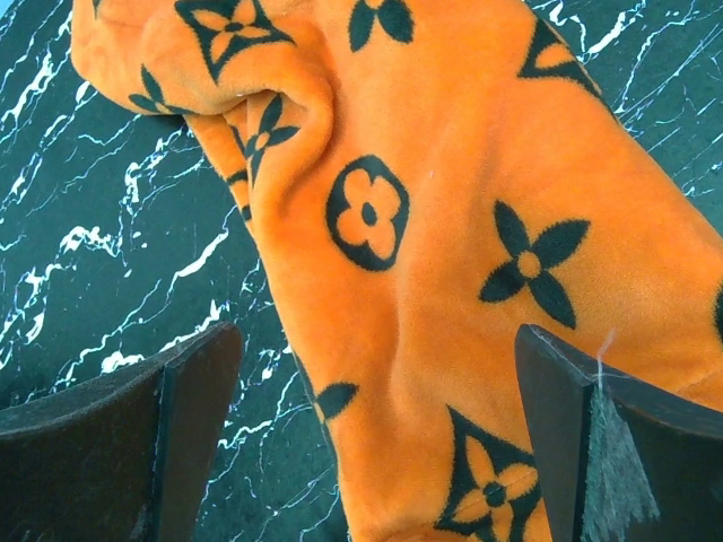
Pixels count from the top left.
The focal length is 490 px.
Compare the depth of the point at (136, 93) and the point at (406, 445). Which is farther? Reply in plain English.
Of the point at (136, 93) and the point at (406, 445), the one with the larger depth is the point at (136, 93).
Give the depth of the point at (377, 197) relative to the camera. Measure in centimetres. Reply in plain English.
The distance from the camera to the point at (377, 197) comes out to 23.8 centimeters.
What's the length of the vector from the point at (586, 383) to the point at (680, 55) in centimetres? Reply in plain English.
The point at (586, 383) and the point at (680, 55) sit about 22.0 centimeters from each other.
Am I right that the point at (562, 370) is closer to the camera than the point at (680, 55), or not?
yes
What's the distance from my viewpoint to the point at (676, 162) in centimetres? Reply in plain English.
Measured from the camera, the point at (676, 162) is 22.3 centimeters away.
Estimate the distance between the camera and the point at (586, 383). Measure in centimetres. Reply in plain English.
From where the picture was taken, the point at (586, 383) is about 9.1 centimeters away.
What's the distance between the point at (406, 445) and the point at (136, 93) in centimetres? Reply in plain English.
The distance separating the point at (406, 445) and the point at (136, 93) is roughly 28.3 centimeters.
